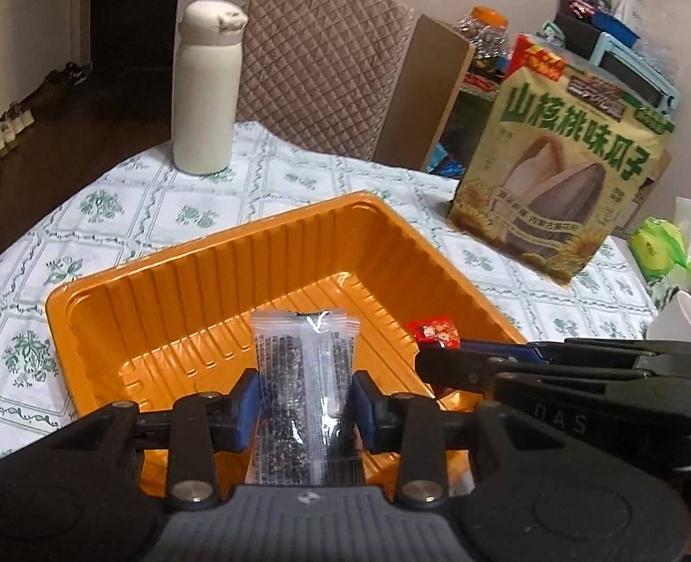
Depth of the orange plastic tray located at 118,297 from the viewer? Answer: 21.2 cm.
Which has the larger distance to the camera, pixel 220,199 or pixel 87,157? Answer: Pixel 87,157.
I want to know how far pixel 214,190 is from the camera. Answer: 38.1 cm.
